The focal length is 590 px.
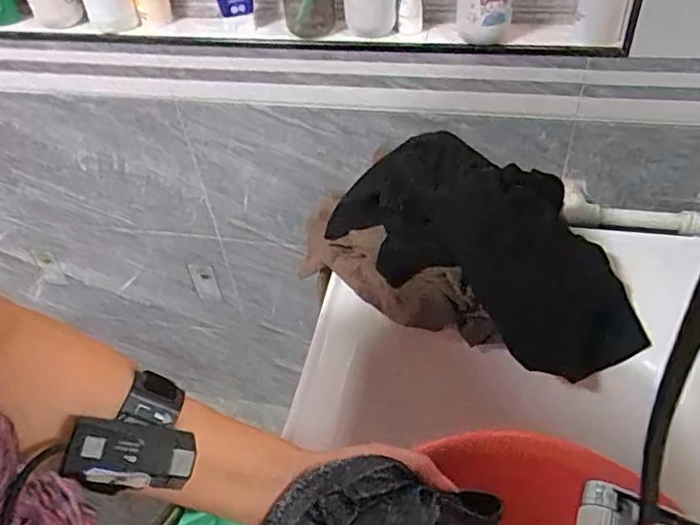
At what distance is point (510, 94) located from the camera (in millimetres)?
848

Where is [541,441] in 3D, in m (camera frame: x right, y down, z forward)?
(0.158, 0.146, 0.484)

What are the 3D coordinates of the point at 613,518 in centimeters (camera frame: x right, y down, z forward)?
(14.1, 13.6, 31.5)

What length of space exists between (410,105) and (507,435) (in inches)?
21.88

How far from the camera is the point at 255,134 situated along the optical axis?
3.187 ft

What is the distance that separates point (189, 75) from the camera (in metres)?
0.923

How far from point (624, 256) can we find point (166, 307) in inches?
39.72

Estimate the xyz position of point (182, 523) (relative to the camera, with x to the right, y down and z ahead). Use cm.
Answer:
(-33.5, 52.4, 123.0)

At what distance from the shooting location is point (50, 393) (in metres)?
0.375

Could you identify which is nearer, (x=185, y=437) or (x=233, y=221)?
(x=185, y=437)

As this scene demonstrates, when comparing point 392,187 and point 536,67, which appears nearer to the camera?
point 392,187

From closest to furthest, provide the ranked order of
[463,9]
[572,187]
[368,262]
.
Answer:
[368,262]
[463,9]
[572,187]

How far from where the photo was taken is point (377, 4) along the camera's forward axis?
838mm

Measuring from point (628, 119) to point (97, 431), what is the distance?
0.802m

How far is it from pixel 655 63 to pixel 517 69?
0.183m

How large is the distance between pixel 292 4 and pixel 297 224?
1.239ft

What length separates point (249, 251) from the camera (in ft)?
3.872

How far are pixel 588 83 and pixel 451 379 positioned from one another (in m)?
0.466

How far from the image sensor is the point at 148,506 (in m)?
1.282

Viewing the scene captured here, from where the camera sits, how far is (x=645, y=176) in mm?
894

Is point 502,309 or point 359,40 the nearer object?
point 502,309

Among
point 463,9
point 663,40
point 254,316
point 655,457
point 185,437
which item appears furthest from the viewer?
point 254,316

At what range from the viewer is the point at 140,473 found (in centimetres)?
34.8
